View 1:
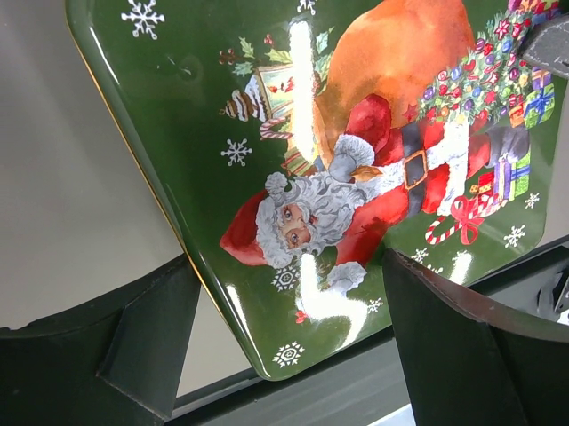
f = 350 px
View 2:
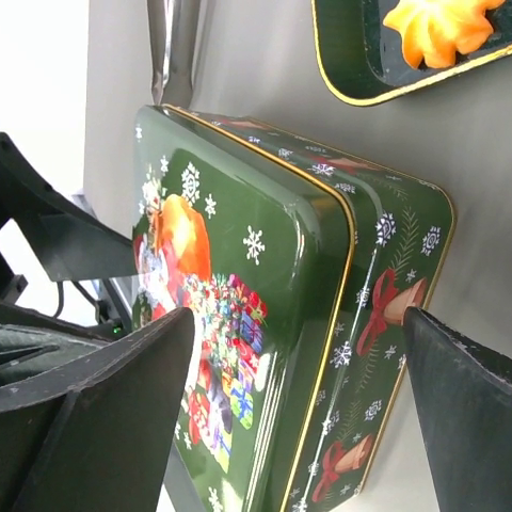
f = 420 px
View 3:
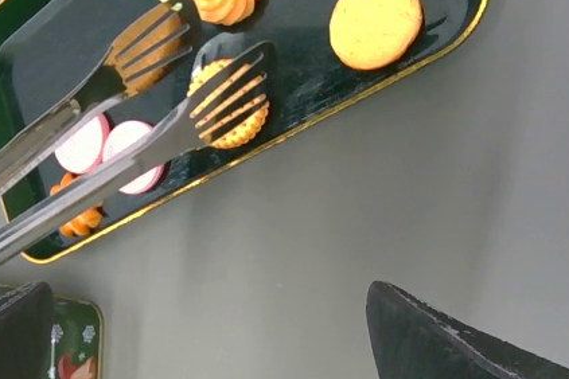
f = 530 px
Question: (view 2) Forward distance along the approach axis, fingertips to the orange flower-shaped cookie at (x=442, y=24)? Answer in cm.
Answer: Roughly 7.0 centimeters.

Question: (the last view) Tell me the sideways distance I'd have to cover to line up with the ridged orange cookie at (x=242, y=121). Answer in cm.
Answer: 1.5 centimeters right, roughly.

